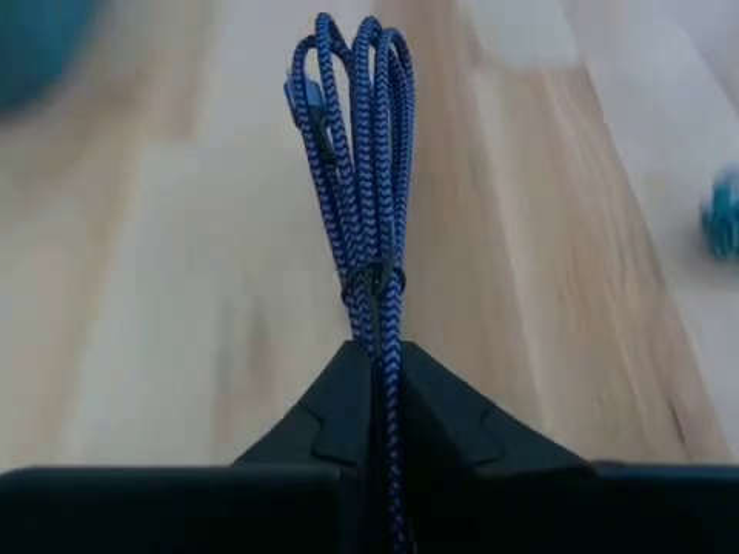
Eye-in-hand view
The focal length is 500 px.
<question>depth from camera for pixel 254,391
Measure in cm. Digits only.</question>
<answer>14.0</answer>
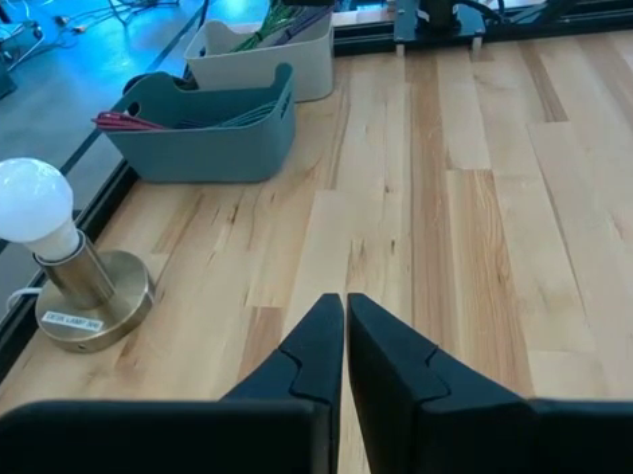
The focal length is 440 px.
<question>depth from camera for pixel 387,34
Measure in cm. Digits only.</question>
<answer>68.3</answer>
